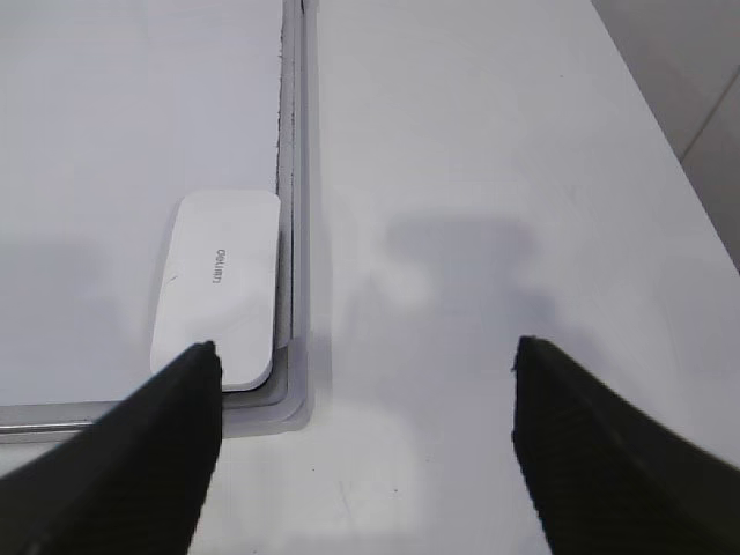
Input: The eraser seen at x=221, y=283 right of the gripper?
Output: No
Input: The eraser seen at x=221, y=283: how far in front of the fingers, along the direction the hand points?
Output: 175mm
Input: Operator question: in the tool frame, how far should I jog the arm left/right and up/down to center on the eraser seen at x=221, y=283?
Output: 76mm left, then 67mm down
